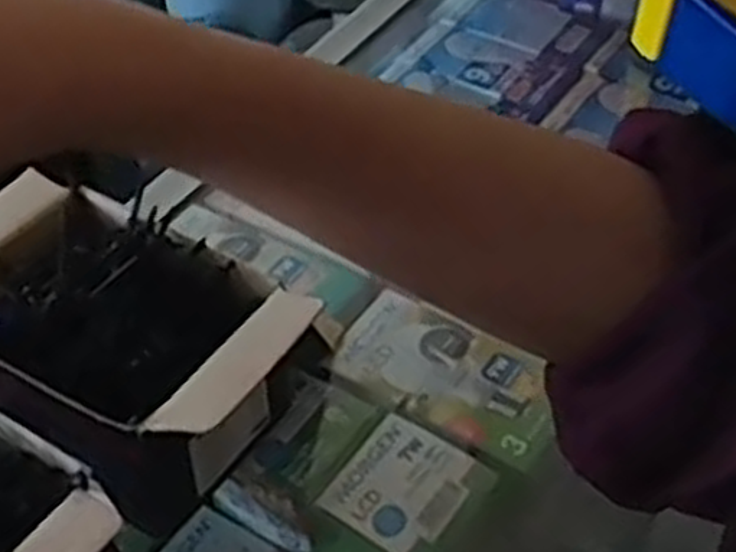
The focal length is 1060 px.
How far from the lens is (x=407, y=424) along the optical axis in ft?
1.609

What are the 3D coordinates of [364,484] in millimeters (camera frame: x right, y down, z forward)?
(-2, 94, 472)

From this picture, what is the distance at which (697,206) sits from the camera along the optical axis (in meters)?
0.301

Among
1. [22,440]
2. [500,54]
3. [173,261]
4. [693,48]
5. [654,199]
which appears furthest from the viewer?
[500,54]

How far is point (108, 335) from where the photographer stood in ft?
1.372

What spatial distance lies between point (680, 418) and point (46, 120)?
0.603 feet

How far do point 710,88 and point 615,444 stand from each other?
0.398 m

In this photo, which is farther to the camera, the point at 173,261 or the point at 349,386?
the point at 349,386

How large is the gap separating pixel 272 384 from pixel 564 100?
42.1 cm

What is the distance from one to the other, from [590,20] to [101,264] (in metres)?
0.554

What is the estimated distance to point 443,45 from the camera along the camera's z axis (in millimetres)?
823

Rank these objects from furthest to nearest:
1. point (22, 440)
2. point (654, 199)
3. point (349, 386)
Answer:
point (349, 386)
point (22, 440)
point (654, 199)

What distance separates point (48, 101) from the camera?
0.794 ft

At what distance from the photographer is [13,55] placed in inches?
9.32

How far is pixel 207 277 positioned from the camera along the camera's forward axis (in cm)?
44.8

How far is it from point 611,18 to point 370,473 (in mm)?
510

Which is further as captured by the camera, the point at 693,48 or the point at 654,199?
the point at 693,48

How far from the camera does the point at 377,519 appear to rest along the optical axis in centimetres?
45.8

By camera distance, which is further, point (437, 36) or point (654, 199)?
point (437, 36)

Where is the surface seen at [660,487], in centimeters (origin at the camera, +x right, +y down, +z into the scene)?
(8.2, 6.0, 29.8)

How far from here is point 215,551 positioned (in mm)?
514

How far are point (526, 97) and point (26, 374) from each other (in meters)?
0.477

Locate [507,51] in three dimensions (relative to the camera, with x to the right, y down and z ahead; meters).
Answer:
(0.107, -0.173, 0.826)
